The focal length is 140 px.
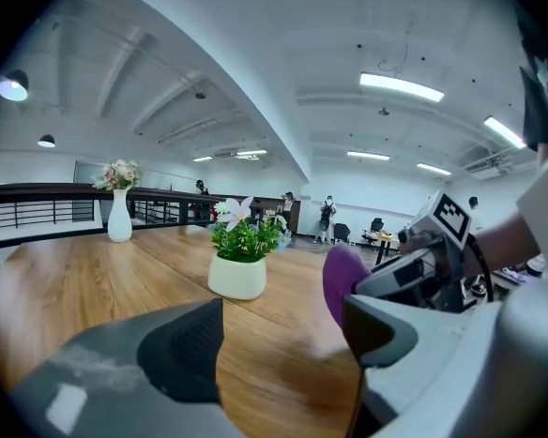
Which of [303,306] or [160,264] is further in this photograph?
[160,264]

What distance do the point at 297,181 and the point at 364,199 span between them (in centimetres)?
243.2

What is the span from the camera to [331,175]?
15.432 ft

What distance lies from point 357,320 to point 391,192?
5.794m

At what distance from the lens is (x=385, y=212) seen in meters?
4.174

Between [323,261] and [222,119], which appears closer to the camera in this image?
[323,261]

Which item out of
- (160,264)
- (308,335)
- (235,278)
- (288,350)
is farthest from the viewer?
(160,264)

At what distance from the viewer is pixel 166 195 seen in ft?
2.668

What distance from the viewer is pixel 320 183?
483.5 cm

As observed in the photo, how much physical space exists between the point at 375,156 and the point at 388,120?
3.613ft

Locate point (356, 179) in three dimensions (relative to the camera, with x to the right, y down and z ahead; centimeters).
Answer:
(285.6, -140.8, 445.1)

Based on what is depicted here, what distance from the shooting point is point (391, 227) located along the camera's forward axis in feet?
13.516

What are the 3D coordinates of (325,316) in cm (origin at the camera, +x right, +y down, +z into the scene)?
(9.7, 18.7, 22.7)

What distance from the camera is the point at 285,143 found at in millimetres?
2451

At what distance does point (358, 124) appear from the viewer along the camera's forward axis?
9.652 ft

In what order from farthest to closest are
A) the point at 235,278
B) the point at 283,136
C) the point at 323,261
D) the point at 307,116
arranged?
1. the point at 307,116
2. the point at 283,136
3. the point at 323,261
4. the point at 235,278

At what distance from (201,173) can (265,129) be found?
15.714 feet

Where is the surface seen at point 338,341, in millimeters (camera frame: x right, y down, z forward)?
(100, 193, 165)

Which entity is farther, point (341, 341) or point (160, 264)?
point (160, 264)

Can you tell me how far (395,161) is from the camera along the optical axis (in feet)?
12.834

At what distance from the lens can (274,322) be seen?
0.679ft

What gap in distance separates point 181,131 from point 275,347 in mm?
5841

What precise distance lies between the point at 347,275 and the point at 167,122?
18.625 feet
